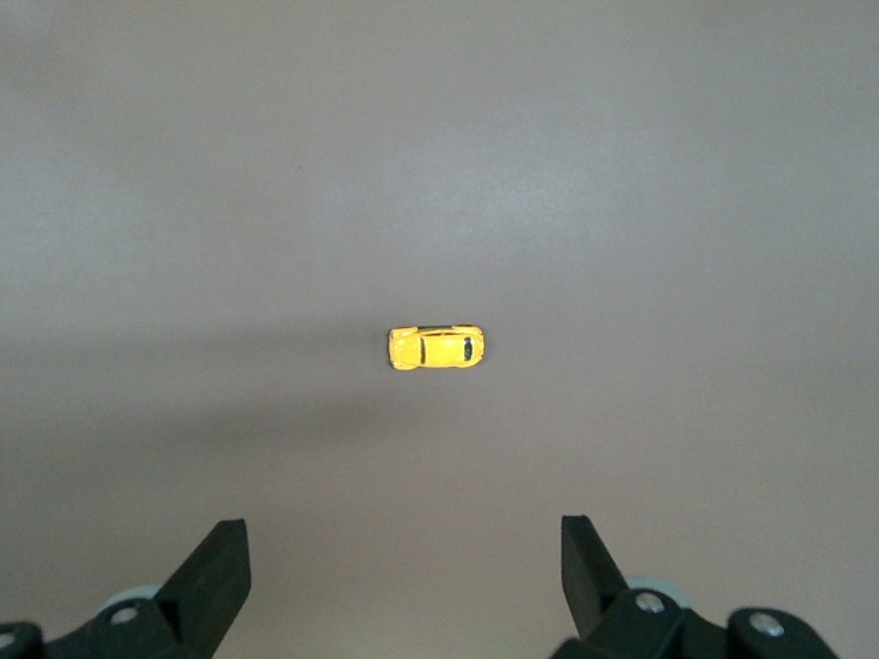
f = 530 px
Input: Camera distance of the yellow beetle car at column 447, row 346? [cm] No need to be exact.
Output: The camera is 58 centimeters from the yellow beetle car at column 447, row 346.
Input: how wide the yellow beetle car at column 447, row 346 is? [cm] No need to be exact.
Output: The yellow beetle car at column 447, row 346: about 4 centimeters.
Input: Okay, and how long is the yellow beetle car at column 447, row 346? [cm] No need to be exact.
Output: I make the yellow beetle car at column 447, row 346 about 11 centimeters.
